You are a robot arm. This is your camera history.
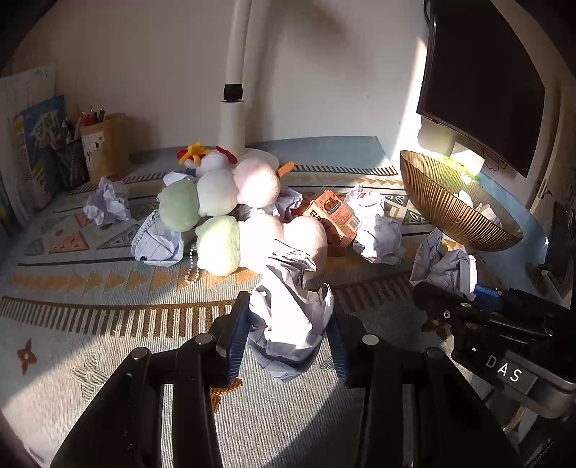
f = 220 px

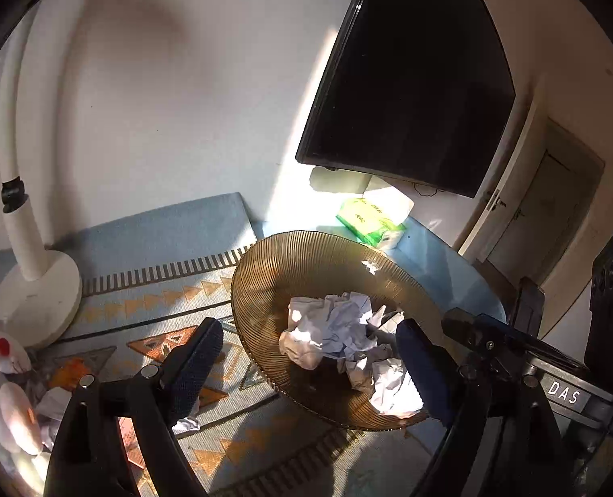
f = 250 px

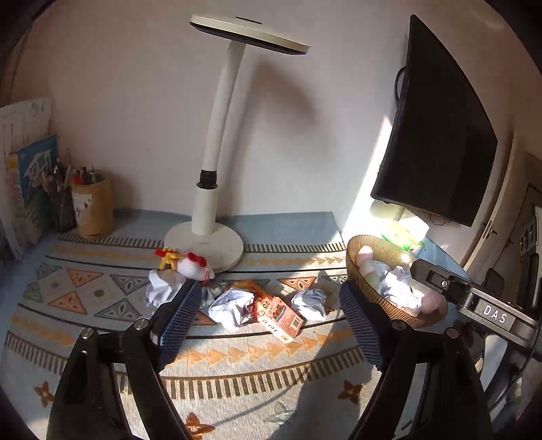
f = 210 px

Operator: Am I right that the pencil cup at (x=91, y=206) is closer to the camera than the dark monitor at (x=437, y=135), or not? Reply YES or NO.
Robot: YES
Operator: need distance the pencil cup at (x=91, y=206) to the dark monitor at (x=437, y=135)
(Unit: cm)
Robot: 82 cm
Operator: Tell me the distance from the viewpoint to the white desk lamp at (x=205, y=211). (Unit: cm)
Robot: 38 cm
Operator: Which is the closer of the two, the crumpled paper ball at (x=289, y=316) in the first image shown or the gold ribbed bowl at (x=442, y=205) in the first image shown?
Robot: the crumpled paper ball
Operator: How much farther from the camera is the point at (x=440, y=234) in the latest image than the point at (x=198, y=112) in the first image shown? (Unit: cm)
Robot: 46 cm
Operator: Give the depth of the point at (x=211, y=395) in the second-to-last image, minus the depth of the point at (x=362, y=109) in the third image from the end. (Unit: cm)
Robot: -23 cm
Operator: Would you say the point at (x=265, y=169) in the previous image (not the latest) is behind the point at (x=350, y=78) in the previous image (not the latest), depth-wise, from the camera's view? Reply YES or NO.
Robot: YES
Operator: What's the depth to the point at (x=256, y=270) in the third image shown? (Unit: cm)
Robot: 38 cm
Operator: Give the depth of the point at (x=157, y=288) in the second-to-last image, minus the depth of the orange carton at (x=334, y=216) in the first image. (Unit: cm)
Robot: 4 cm
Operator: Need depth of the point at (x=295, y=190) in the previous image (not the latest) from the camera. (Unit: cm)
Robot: 46 cm
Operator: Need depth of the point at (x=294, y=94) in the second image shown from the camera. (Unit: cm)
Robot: 33 cm
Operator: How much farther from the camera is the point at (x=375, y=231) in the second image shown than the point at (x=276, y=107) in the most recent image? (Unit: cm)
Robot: 11 cm
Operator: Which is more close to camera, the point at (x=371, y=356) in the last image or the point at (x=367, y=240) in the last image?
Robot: the point at (x=371, y=356) in the last image
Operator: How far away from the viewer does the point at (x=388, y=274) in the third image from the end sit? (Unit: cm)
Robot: 21 cm
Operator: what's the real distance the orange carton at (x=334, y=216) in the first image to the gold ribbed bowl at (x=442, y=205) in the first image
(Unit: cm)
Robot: 14 cm
